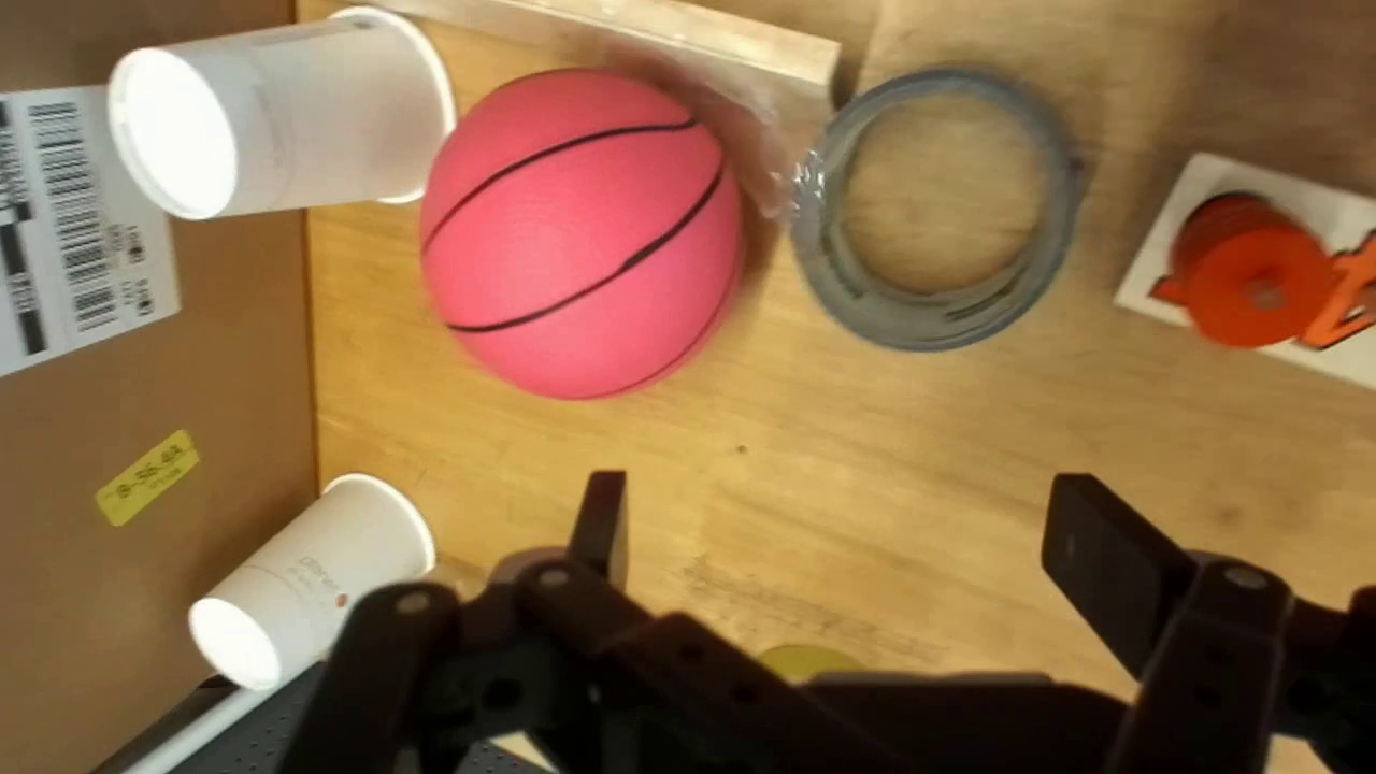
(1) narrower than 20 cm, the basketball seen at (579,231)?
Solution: yes
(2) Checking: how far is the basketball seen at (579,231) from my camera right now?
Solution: Approximately 248 mm.
